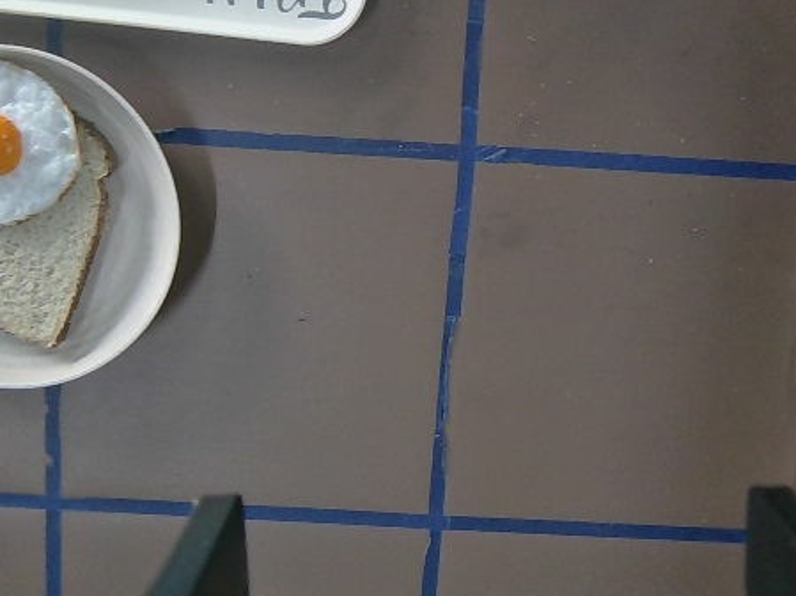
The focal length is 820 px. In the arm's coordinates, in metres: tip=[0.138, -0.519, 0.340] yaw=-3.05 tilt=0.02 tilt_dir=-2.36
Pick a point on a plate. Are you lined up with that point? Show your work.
Plate: at (135, 259)
Where the gripper would land: (441, 251)
Gap right in the image ≈ -0.185 m
Gap up in the image ≈ 0.000 m
Image right, in the arm's axes = (cos(yaw), sin(yaw)) = (cos(-3.05), sin(-3.05)) = (-0.996, -0.091)
Image up, in the arm's axes = (-sin(yaw), cos(yaw)) = (0.091, -0.996)
Move = gap right × image right + gap up × image up = -0.185 × (-0.996, -0.091) + 0.000 × (0.091, -0.996) = (0.184, 0.017) m
Target = tip + move = (0.138, -0.519) + (0.184, 0.017) = (0.322, -0.502) m
Distance to move = √(0.184² + 0.017²) = 0.185 m
Lined up (within 0.02 m)? 0.185 ≥ 0.02, so no
